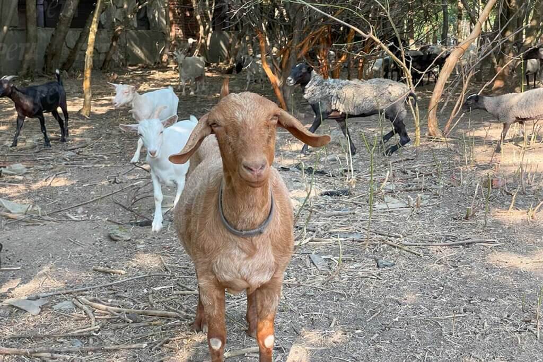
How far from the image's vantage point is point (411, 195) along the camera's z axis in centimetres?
638

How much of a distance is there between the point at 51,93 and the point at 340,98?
4.47 m

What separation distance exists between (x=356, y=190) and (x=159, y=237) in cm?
229

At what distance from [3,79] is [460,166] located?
21.1 ft

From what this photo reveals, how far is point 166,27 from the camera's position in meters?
20.9

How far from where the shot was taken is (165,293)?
4434 millimetres

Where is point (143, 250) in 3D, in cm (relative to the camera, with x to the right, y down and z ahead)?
(-113, 61, 530)

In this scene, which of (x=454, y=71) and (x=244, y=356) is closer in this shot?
(x=244, y=356)

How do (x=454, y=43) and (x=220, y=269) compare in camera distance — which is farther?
(x=454, y=43)

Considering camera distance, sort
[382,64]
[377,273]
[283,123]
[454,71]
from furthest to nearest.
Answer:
[454,71] → [382,64] → [377,273] → [283,123]

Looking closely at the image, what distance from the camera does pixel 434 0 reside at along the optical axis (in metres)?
11.8

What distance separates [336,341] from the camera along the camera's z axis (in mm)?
3732

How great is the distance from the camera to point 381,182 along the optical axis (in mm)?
6875

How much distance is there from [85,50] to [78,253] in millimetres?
15346

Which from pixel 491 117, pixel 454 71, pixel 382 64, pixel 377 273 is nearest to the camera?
pixel 377 273

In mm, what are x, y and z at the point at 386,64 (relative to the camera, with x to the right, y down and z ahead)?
(2958, -2979, 15375)

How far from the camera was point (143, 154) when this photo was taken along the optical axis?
8578 millimetres

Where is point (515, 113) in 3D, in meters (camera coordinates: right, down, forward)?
(3.25, -0.90, 7.97)

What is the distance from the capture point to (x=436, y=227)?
18.0ft

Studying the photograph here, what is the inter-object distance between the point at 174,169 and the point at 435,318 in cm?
306

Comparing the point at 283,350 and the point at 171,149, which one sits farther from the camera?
the point at 171,149

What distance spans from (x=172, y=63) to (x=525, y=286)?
18515 mm

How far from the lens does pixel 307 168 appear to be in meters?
7.61
